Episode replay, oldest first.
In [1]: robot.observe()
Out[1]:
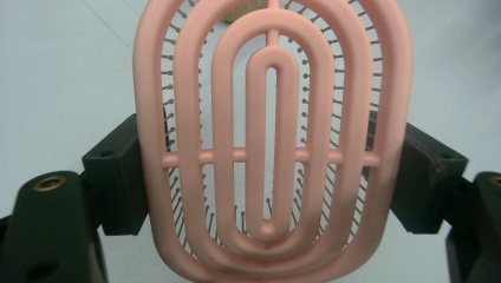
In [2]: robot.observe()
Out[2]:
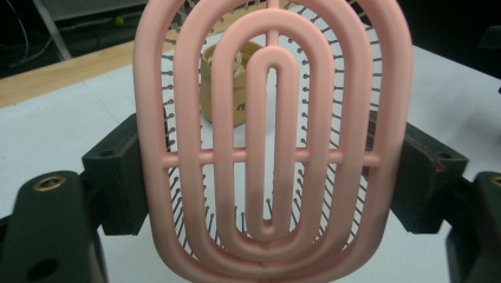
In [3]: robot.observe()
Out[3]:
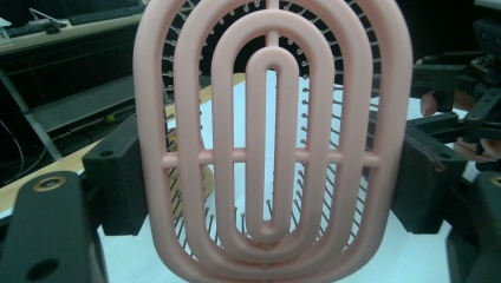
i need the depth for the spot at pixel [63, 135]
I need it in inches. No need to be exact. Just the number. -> 73
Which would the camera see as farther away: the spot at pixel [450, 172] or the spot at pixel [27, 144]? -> spot at pixel [27, 144]
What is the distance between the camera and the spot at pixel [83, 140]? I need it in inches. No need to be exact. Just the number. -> 72
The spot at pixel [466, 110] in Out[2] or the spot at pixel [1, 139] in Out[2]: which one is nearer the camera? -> spot at pixel [1, 139] in Out[2]
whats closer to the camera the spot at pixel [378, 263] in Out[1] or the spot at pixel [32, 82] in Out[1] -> spot at pixel [378, 263] in Out[1]
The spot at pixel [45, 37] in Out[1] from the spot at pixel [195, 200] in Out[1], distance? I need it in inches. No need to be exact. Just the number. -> 10
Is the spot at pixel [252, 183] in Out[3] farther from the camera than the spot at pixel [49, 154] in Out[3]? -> nope
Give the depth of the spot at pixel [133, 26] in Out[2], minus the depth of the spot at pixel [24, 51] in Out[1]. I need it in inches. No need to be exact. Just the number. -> 66
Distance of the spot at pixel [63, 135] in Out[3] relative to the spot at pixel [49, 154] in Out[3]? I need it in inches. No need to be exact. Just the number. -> 14
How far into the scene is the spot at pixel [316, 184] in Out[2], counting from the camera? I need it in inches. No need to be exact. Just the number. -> 3
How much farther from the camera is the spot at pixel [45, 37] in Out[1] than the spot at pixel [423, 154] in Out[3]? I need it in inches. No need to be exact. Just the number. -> 7
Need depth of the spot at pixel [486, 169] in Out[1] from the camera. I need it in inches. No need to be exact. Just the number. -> 9
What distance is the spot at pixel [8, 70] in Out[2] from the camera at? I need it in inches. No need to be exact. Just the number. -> 54
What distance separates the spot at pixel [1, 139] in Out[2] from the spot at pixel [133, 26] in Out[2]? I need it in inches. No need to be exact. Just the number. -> 76
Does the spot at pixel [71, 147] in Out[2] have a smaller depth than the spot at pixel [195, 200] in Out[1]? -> nope
